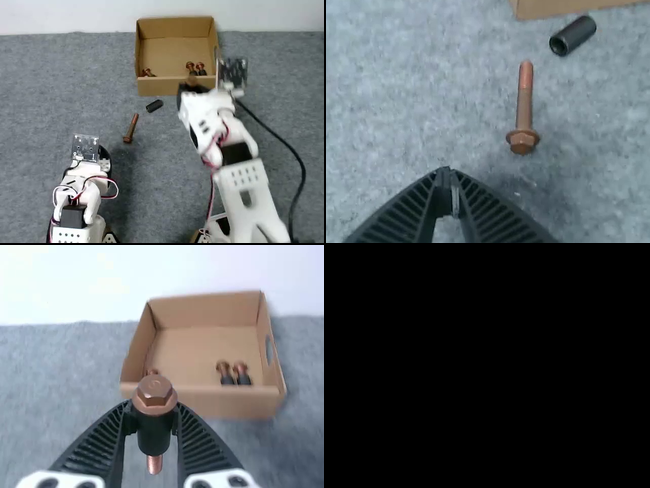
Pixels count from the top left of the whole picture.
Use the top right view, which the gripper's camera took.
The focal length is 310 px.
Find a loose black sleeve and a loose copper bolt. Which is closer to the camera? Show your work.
Loose black sleeve: pixel (572, 35), depth ~ 22.9 cm
Loose copper bolt: pixel (523, 109), depth ~ 20.4 cm
Depths: 20.4 < 22.9
Closer to the camera: loose copper bolt
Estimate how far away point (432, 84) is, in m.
0.23
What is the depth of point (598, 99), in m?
0.22
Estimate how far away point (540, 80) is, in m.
0.23
